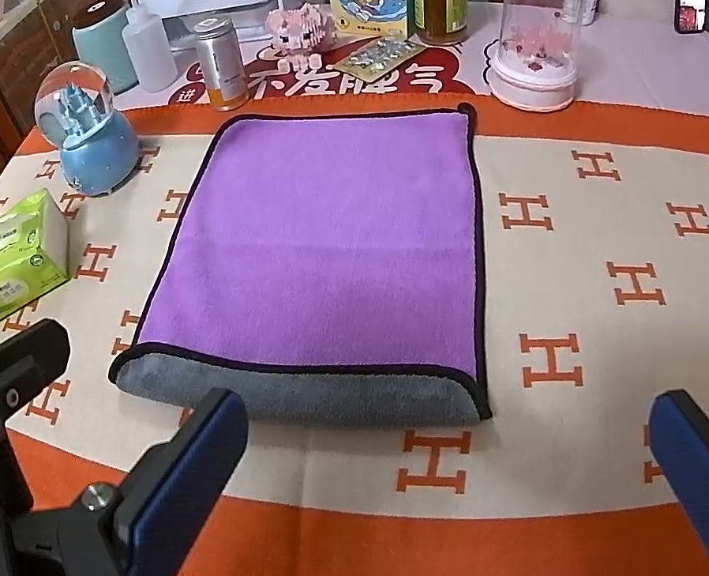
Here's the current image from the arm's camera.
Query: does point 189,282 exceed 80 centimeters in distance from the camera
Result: No.
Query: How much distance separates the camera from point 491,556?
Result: 27.3 centimeters.
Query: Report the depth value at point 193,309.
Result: 40.7 centimeters.
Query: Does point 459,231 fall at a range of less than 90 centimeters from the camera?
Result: Yes.
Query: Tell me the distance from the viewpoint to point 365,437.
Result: 33.3 centimeters.
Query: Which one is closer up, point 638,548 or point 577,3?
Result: Point 638,548.
